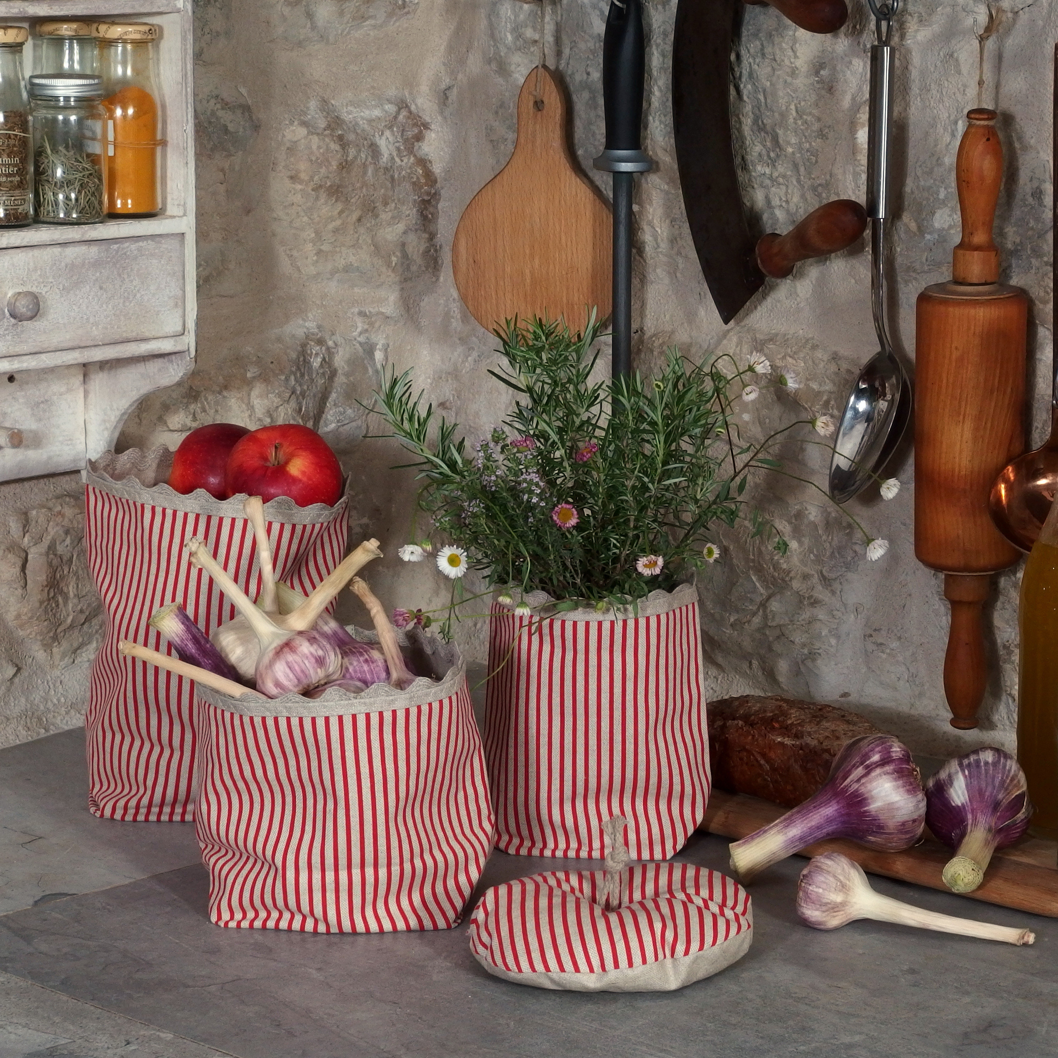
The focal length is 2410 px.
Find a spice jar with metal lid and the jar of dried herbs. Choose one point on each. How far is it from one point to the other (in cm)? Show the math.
Spice jar with metal lid: at (132, 117), depth: about 165.7 cm
Jar of dried herbs: at (68, 148), depth: about 163.5 cm
Gap across the image: about 4.7 cm
Depth gap = 165.7 - 163.5 = 2.2 cm
Straight-line distance = sqrt(gap across the image^2 + depth gap^2) = sqrt(4.7^2 + 2.2^2) = 5.2 cm
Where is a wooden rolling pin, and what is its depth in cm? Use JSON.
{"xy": [966, 415], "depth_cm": 164.6}
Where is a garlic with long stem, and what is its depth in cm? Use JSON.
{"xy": [856, 899], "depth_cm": 152.8}
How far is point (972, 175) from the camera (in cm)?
161.3
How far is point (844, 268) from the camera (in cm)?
174.2
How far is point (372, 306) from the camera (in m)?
1.994
